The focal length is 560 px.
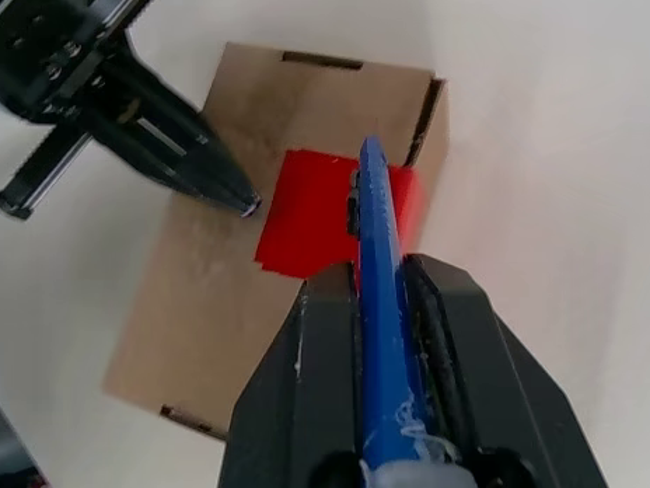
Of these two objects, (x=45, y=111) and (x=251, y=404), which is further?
(x=45, y=111)

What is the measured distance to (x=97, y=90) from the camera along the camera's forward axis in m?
0.196

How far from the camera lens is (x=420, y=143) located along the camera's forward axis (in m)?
0.187

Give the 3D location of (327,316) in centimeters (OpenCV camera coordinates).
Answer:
(0.0, 0.9, 7.2)

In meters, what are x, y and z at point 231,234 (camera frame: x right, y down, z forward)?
(-0.032, -0.003, 0.195)

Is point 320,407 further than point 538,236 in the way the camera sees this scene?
No

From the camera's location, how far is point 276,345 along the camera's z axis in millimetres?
73

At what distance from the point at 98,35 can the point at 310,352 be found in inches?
6.29

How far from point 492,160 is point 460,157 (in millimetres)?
15

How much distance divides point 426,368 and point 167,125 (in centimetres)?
15.2

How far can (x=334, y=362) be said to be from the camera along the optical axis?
0.215ft

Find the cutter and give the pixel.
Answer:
[383,274]

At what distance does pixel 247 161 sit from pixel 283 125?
19mm

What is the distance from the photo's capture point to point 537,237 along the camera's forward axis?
241 mm

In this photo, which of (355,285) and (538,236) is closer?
(355,285)

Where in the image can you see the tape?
(321,223)

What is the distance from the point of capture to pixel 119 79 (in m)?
0.194

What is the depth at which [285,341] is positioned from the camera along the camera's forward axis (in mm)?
73

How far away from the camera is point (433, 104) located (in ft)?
0.619
